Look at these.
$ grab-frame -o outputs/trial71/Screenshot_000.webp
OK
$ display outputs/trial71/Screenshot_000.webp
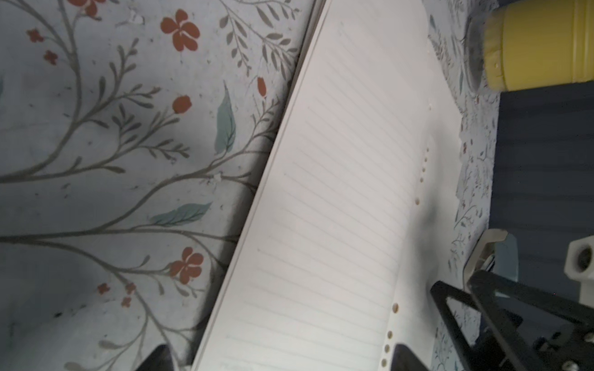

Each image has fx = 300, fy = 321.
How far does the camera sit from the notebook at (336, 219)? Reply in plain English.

Close to 0.194 meters.

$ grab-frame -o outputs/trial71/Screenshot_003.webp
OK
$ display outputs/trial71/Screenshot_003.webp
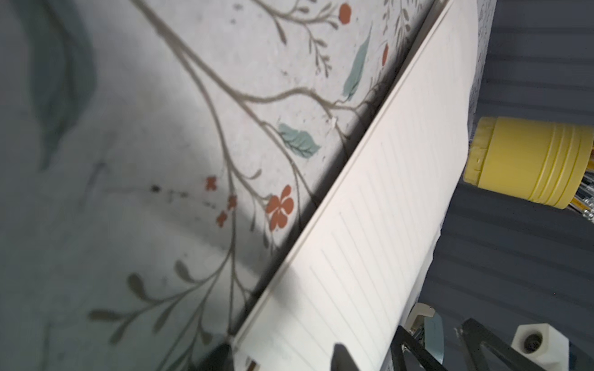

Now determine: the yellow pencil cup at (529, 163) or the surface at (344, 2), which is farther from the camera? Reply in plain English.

The more distant is the yellow pencil cup at (529, 163).

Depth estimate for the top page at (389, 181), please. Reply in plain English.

About 0.155 meters.

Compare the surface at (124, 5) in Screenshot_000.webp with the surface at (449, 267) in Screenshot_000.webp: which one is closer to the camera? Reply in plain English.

It's the surface at (124, 5) in Screenshot_000.webp.

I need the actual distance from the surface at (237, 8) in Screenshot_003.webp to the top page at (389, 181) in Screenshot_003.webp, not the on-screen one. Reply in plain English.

Somewhere around 0.111 meters.

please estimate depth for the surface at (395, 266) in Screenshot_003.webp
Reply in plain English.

It's 0.177 meters away.

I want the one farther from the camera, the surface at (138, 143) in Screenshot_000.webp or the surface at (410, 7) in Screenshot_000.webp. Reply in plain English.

The surface at (410, 7) in Screenshot_000.webp is the farther one.

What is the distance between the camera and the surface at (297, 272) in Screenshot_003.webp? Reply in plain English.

That's 0.109 meters.

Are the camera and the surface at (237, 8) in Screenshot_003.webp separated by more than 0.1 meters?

No

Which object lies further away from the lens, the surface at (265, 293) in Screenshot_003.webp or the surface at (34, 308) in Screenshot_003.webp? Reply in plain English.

The surface at (265, 293) in Screenshot_003.webp, it's more distant.

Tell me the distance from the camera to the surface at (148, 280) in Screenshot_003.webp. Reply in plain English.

The camera is 0.063 meters from the surface at (148, 280) in Screenshot_003.webp.

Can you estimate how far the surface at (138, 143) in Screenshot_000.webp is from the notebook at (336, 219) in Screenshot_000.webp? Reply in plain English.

Just about 0.121 meters.

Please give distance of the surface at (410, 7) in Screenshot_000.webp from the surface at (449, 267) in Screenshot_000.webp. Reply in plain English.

Best guess: 0.314 meters.

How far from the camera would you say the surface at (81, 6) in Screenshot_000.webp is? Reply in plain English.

That's 0.102 meters.

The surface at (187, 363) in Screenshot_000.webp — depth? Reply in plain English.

It's 0.135 meters away.

